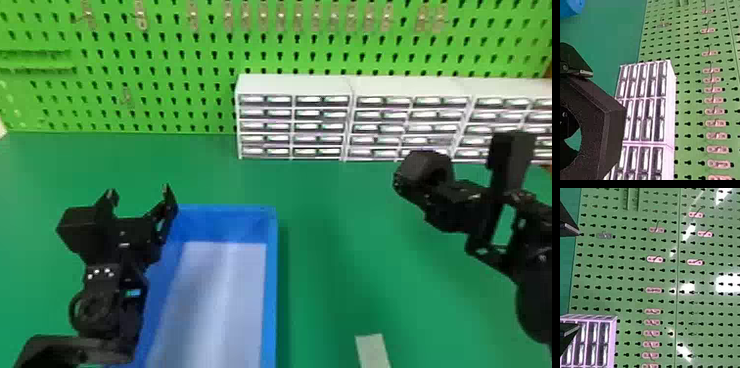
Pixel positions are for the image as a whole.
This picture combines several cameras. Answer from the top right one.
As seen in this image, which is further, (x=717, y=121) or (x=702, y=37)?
(x=702, y=37)

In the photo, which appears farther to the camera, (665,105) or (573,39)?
(665,105)

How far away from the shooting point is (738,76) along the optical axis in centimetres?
68.5

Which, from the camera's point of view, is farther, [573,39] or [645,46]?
[645,46]

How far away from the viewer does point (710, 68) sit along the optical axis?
74.5 cm

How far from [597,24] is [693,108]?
49.8cm

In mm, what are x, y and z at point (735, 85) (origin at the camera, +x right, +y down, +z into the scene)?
(366, -18, 671)

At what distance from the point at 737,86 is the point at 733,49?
0.20 meters

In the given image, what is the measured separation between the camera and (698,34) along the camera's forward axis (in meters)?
0.86

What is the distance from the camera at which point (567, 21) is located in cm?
45.7

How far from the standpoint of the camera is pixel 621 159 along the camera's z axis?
52.9 cm

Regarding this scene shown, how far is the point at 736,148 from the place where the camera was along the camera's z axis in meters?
0.57

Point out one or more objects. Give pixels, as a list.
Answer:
- nut (594,124)

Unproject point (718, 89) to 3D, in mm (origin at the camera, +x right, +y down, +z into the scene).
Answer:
(298, -2, 689)

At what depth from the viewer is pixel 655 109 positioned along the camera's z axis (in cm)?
57.6

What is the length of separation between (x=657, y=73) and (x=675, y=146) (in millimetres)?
305

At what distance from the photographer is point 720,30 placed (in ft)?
2.70

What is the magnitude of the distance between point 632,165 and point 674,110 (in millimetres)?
282
